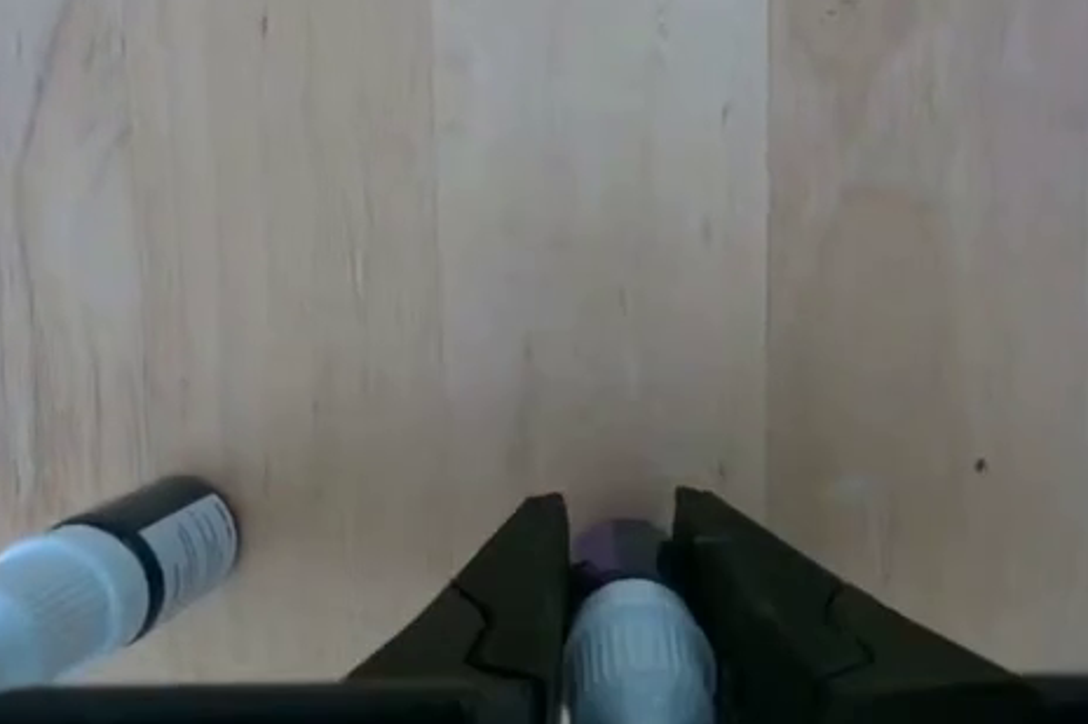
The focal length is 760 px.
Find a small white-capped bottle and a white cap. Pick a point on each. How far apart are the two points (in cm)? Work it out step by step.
Small white-capped bottle: pixel (90, 582), depth ≈ 8.8 cm
White cap: pixel (52, 608), depth ≈ 8.3 cm
Gap in the image plane ≈ 0.2 cm
Depth gap = 8.8 - 8.3 = 0.5 cm
Distance = sqrt(gap in the image plane^2 + depth gap^2) = sqrt(0.2^2 + 0.5^2) = 0.5 cm
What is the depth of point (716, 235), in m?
0.10
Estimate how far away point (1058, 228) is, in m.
0.10
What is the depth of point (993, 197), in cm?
9.9
